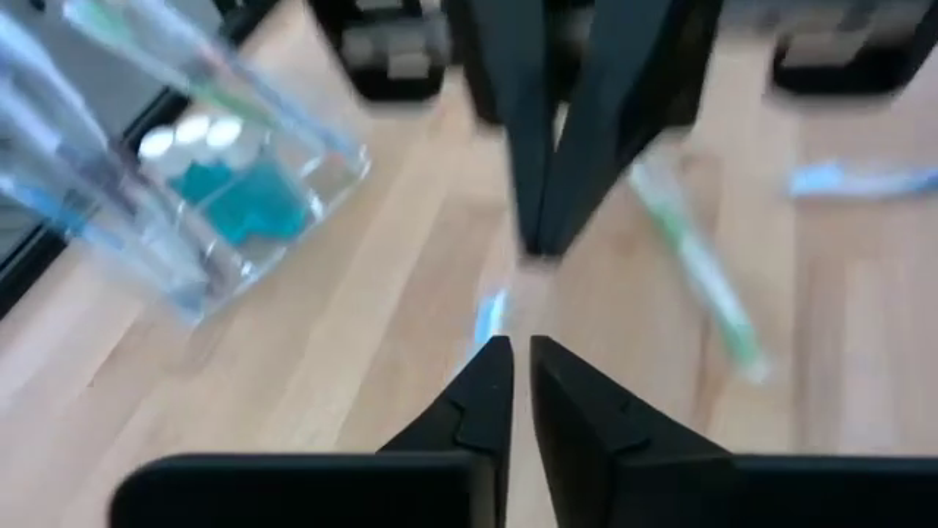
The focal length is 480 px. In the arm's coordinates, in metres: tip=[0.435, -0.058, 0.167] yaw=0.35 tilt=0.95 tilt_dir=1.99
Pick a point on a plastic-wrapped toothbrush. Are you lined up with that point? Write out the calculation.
Plastic-wrapped toothbrush: pixel (655, 188)
Spot straight below the gripper: (524, 483)
Offset right in the picture ≈ 0.102 m
Offset up in the picture ≈ 0.185 m
Picture right, in the arm's axes = (cos(yaw), sin(yaw)) = (cos(0.35), sin(0.35)) = (0.939, 0.343)
Picture up, in the arm's axes = (-sin(yaw), cos(yaw)) = (-0.343, 0.939)
Move = offset right * picture right + offset up * picture up = 0.102 * (0.939, 0.343) + 0.185 * (-0.343, 0.939) = (0.032, 0.209) m
New position = tip + move = (0.435, -0.058) + (0.032, 0.209) = (0.467, 0.151) m
Length of the move = sqrt(0.032^2 + 0.209^2) = 0.211 m
Lined up (within 0.02 m)? 0.211 >= 0.02, so no
